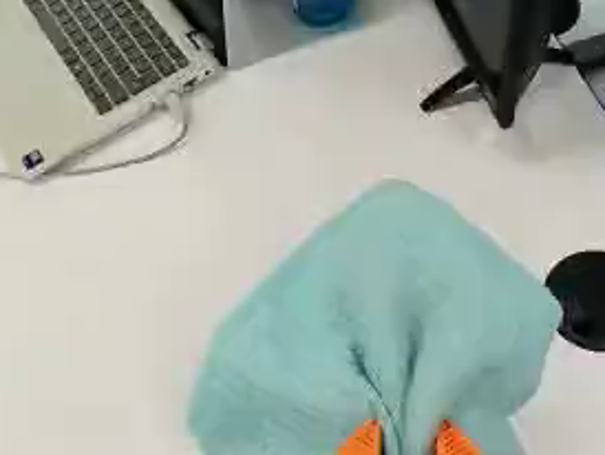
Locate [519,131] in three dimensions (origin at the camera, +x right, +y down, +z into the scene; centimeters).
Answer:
(20.3, -9.0, 49.6)

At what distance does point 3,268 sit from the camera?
0.54 meters

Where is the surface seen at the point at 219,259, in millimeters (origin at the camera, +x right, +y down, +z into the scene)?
(-70, 31, 490)

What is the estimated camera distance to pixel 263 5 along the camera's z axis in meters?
0.65

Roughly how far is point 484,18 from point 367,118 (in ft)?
0.47

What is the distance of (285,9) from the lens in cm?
64.1

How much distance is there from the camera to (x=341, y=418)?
17.2cm

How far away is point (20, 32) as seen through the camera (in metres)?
0.68

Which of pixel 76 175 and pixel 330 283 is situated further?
pixel 76 175

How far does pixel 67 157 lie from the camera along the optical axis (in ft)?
1.90

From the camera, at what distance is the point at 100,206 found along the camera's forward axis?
0.55 metres

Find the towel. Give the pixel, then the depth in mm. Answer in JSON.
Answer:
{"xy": [383, 297], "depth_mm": 184}

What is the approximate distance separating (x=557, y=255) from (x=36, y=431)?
0.45 m

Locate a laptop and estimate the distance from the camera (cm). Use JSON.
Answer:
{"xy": [85, 32], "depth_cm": 66.3}

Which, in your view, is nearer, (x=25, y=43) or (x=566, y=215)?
(x=566, y=215)

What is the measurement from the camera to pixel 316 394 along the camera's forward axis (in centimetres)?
17.6

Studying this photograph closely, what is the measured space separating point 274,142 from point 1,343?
0.980ft

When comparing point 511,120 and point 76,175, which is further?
point 76,175

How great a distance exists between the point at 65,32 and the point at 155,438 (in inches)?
18.12
